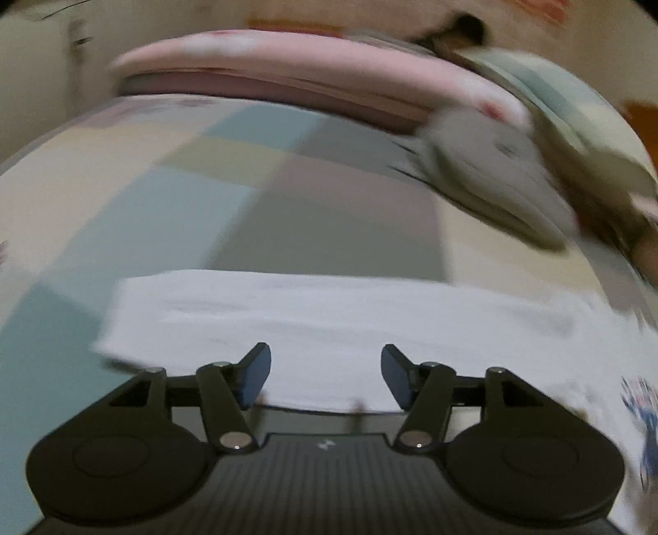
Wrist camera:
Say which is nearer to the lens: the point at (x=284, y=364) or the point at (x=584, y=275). the point at (x=284, y=364)
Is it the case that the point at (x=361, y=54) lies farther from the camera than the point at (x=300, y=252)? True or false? true
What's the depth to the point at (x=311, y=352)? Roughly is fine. 214 millimeters
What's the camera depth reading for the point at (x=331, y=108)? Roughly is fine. 633 millimeters
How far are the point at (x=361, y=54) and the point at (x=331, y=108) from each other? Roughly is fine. 151 millimeters
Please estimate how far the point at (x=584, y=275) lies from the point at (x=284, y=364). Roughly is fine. 511 millimeters
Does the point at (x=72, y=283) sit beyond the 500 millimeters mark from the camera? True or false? false
